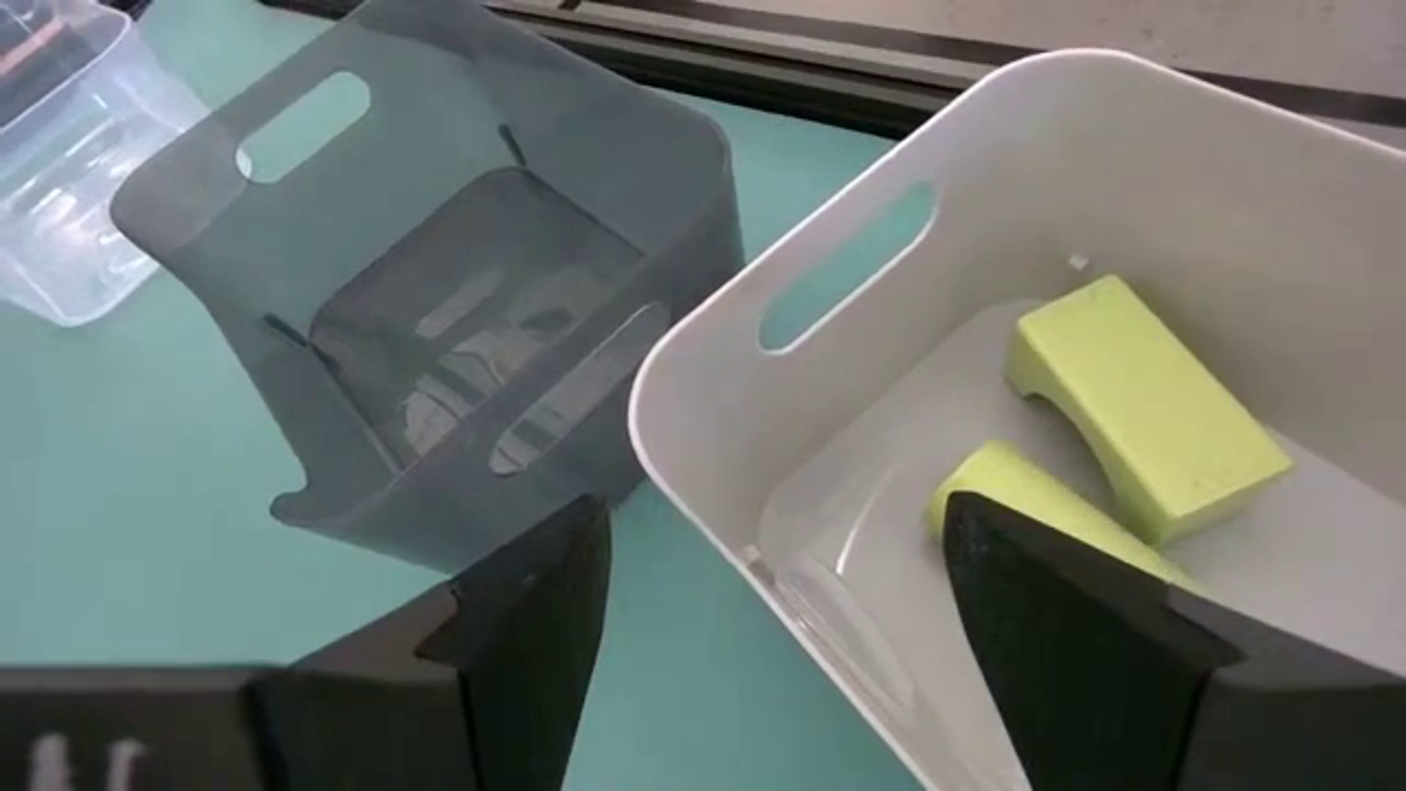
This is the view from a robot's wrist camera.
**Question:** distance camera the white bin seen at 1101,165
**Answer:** 16.6 cm.

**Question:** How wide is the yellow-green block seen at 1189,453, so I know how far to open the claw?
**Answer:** 3.1 cm.

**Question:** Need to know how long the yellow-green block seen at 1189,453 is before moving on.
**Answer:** 6.1 cm.

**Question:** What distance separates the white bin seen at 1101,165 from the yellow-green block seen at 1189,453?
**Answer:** 6.9 cm.

